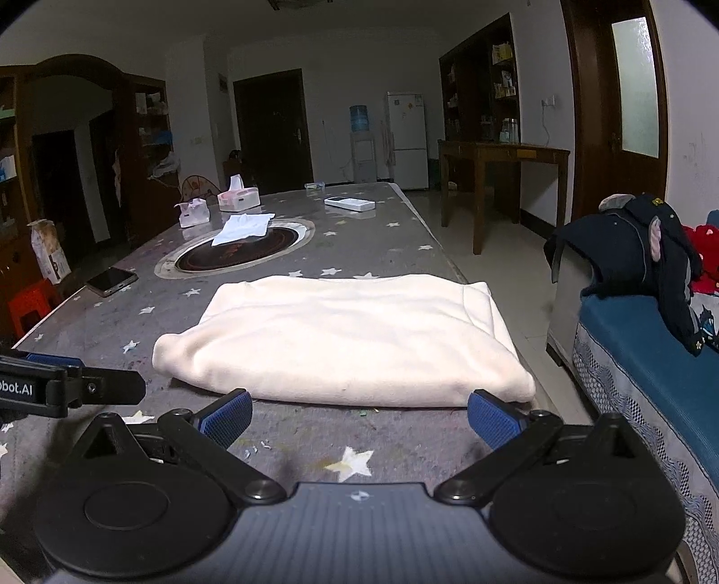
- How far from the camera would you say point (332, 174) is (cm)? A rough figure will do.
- About 459 centimetres from the camera.
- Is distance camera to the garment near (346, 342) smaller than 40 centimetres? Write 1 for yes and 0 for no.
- 1
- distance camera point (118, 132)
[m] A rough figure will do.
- Roughly 2.63 metres from the viewpoint.
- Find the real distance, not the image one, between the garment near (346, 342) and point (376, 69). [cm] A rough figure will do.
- My estimate is 500 centimetres.
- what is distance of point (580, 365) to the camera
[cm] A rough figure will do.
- It's roughly 89 centimetres from the lens.
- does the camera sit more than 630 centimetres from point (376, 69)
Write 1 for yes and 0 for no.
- 0
